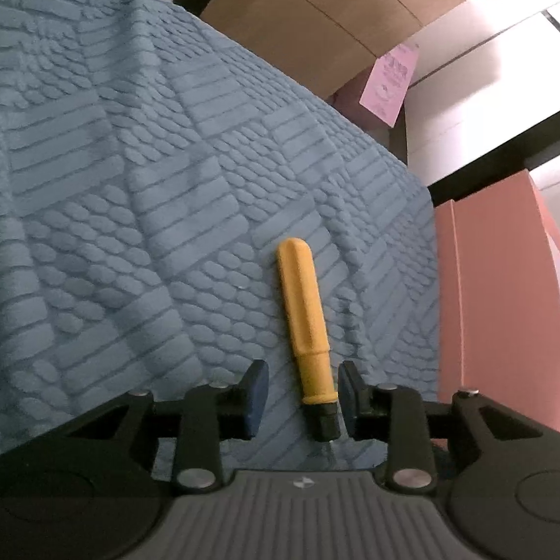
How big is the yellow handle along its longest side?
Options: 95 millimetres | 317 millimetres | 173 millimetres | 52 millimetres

95 millimetres

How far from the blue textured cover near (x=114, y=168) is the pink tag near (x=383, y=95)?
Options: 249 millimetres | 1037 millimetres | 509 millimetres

1037 millimetres

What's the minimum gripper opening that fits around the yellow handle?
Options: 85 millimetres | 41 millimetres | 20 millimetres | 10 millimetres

20 millimetres

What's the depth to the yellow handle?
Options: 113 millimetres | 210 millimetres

210 millimetres

